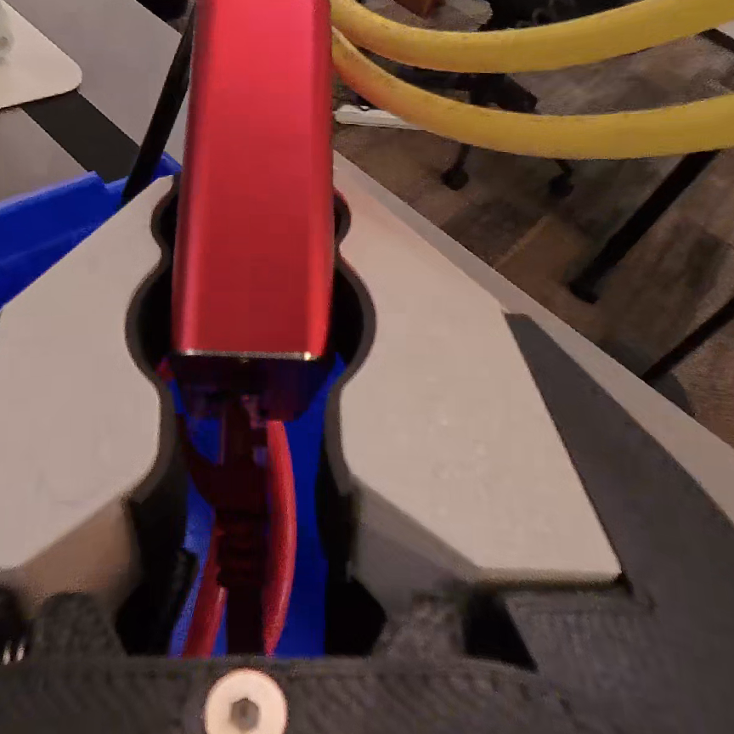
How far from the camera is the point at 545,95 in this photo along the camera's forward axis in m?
2.536

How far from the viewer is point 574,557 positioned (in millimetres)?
73

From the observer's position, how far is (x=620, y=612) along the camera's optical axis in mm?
70

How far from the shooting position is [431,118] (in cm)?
11.8

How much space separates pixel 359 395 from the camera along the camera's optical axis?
0.276 ft

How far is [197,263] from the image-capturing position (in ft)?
0.304

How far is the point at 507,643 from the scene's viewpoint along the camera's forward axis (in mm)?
70

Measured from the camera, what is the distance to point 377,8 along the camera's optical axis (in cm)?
250.6

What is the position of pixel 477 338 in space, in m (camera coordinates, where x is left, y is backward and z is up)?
(-0.014, -0.094, 0.005)

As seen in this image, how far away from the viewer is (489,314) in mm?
98
